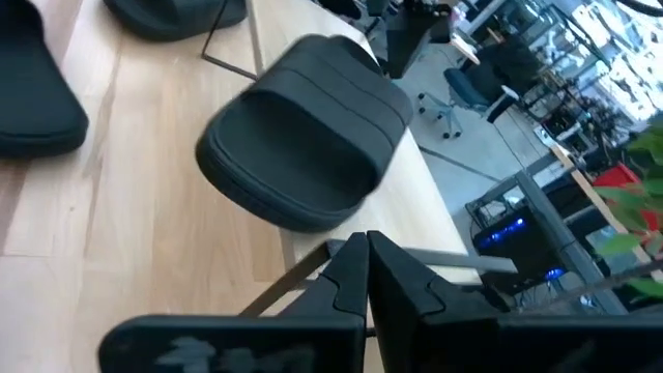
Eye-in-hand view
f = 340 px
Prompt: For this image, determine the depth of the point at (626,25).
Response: 11.9 ft

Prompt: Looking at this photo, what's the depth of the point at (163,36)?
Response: 1.4 ft

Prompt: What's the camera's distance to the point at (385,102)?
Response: 0.9 ft

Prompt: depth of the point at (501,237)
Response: 7.5 ft

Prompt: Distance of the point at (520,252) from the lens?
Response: 7.2 ft

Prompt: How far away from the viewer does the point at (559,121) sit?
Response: 13.3 ft

